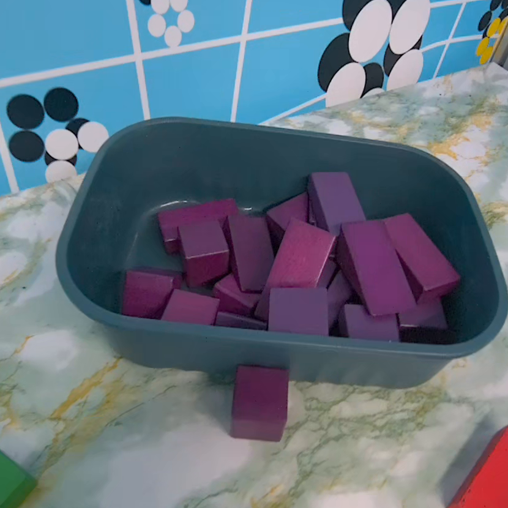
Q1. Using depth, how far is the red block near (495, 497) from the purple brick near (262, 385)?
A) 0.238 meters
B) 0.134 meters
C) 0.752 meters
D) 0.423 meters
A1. B

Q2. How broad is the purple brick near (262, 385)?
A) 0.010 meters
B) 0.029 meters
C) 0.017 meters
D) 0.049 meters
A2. B

